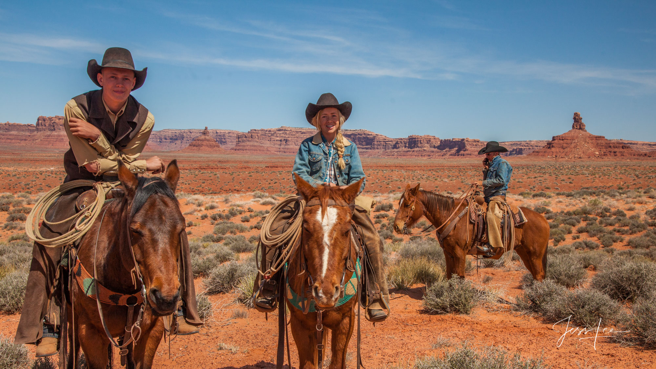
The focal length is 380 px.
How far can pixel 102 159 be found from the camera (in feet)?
11.3

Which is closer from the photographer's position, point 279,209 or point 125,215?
point 125,215

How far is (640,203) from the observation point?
2420cm

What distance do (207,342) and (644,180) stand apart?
185ft

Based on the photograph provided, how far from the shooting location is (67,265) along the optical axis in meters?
3.30

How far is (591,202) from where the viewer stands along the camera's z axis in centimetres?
2416

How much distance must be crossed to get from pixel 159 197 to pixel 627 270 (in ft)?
30.4

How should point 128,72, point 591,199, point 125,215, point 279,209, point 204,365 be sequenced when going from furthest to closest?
point 591,199, point 204,365, point 279,209, point 128,72, point 125,215

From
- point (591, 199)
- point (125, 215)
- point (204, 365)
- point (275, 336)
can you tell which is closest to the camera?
point (125, 215)

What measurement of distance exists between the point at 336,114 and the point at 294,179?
109 cm

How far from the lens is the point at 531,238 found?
27.6 feet

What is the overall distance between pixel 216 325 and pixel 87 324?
407 cm

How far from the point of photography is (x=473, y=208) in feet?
27.3

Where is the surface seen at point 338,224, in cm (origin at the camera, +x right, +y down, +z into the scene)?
(8, 29, 280)

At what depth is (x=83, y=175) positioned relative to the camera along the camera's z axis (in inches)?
149

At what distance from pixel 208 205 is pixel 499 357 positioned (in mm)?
21963

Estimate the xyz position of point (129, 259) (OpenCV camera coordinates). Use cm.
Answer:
(-138, 52, 266)

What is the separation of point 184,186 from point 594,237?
133ft

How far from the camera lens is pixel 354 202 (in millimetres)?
3258

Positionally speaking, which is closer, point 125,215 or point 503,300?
point 125,215

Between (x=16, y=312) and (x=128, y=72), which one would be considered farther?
(x=16, y=312)

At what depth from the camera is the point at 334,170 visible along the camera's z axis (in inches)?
174

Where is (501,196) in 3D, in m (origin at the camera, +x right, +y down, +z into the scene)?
(3.88, 0.26, 8.56)
